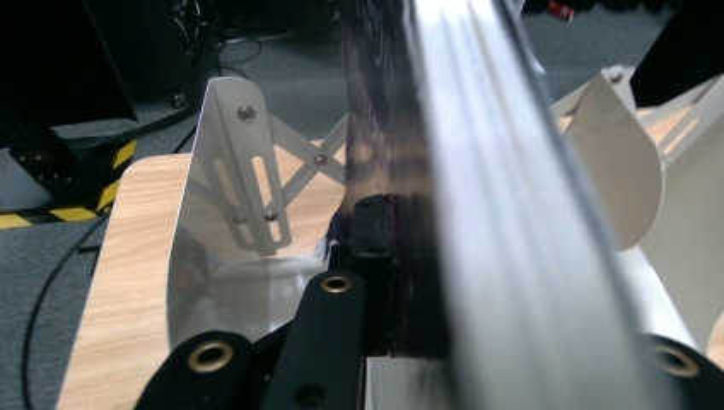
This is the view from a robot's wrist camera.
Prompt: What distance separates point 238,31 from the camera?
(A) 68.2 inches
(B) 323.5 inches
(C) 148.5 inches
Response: (A)

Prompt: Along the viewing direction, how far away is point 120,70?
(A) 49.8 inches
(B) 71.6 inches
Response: (A)

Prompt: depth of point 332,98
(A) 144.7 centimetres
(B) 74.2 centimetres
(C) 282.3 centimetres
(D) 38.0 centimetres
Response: (A)

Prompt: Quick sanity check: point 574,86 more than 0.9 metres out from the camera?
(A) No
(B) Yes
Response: (B)

